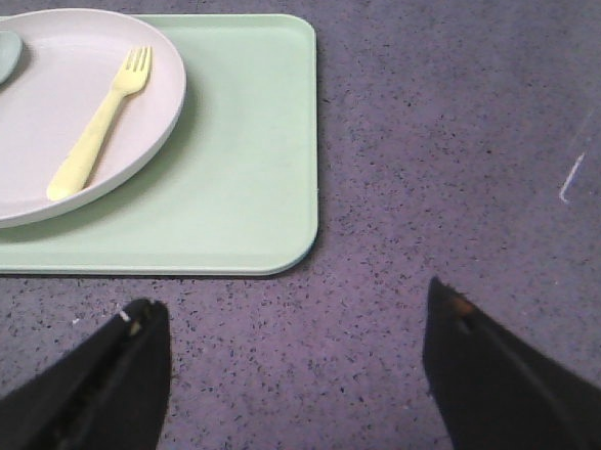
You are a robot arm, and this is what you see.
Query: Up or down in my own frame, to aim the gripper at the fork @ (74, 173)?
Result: Shift down.
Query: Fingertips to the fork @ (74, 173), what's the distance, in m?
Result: 0.266 metres, roughly.
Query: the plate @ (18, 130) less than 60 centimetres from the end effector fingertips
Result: yes
